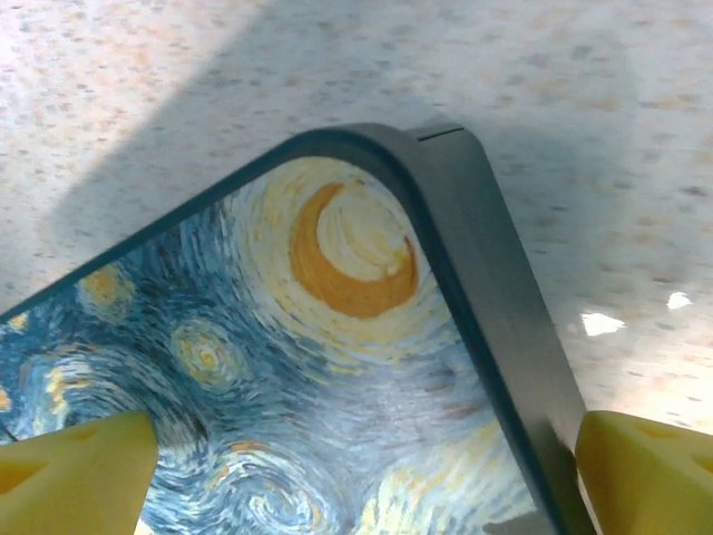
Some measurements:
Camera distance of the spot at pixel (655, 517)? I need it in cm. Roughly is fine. It's 7 centimetres away.
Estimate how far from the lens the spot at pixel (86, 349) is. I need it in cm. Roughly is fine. I'd estimate 9 centimetres.
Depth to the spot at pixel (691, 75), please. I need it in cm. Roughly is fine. It's roughly 10 centimetres from the lens.
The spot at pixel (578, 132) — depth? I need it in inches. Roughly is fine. It's roughly 4 inches from the lens.
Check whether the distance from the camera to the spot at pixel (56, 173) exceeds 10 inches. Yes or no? no
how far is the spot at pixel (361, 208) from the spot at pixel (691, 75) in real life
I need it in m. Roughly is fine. Best guess: 0.09 metres.
